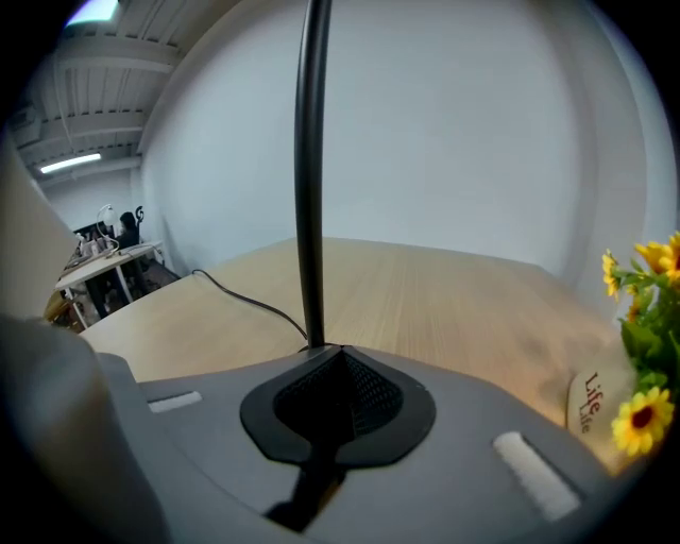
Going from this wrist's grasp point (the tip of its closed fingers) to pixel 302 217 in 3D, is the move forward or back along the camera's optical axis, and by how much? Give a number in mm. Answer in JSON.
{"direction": "back", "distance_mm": 34}

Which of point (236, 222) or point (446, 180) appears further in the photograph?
point (236, 222)

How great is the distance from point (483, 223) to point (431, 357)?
0.543 m

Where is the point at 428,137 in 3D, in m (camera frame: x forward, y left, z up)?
(0.391, -0.280, 0.423)

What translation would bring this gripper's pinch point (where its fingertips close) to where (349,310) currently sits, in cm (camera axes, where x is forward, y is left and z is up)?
(9.5, -1.7, -0.1)

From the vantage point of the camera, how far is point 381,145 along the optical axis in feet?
1.492

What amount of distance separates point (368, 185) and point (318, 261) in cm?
53.0

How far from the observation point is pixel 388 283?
272 millimetres

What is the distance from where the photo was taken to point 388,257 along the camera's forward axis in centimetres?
40.7

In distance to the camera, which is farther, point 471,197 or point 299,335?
point 471,197

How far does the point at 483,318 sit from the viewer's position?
172 mm

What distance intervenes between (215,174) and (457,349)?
4.298 feet

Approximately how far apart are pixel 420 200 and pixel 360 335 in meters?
0.499

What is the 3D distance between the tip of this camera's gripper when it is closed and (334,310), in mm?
94

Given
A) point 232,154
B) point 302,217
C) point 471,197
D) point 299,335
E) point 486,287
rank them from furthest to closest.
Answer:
point 232,154, point 471,197, point 486,287, point 299,335, point 302,217

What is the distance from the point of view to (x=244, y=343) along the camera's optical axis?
140mm

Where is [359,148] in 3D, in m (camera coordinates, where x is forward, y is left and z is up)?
(0.483, -0.064, 0.424)

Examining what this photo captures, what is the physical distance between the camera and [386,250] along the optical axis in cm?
47.3

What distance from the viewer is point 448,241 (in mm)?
490

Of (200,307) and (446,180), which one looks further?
(446,180)

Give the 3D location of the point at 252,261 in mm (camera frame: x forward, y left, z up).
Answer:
(368, 222, 18)

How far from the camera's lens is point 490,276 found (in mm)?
294

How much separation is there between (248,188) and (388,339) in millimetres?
918

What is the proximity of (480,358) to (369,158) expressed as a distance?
0.600 m

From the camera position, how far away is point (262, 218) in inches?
29.39

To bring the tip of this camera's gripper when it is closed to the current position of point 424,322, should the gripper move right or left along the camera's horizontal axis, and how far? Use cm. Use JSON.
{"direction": "right", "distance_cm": 10.7}

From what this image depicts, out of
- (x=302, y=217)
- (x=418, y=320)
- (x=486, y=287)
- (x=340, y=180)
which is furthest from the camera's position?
(x=340, y=180)
